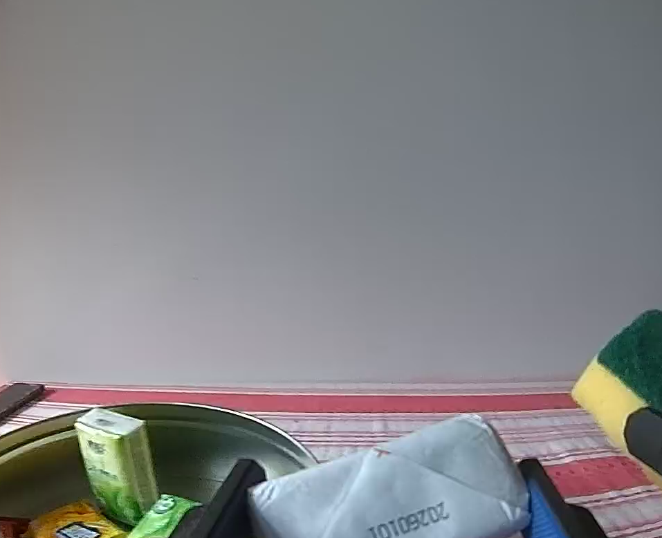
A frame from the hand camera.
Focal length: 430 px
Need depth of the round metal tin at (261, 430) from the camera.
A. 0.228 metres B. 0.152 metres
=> A. 0.228 metres
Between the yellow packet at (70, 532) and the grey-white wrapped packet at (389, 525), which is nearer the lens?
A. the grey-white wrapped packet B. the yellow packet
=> A. the grey-white wrapped packet
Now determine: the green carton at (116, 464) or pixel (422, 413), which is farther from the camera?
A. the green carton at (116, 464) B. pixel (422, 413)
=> B. pixel (422, 413)
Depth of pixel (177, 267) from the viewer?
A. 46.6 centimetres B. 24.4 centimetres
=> A. 46.6 centimetres
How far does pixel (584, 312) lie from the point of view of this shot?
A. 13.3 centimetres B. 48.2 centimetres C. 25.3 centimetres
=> B. 48.2 centimetres
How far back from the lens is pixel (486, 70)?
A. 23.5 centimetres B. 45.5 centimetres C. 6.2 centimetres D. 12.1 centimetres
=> B. 45.5 centimetres
